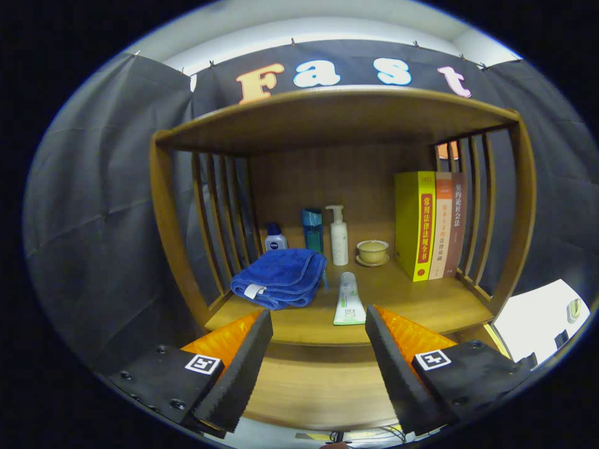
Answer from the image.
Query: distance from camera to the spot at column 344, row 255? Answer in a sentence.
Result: That's 0.53 meters.
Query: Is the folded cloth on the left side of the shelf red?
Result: No, it's blue.
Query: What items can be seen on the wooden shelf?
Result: The shelf holds a folded cloth, some bottles, a squeeze tube, a small lidded cup and some thick books.
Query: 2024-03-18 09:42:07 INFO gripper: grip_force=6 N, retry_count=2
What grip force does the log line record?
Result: The log line records a grip force of 6 N.
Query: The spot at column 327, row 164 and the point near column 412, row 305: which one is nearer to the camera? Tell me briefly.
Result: The point near column 412, row 305.
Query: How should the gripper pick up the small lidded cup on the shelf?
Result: Grip it gently around the body and keep it upright so the lid doesn't slide off.
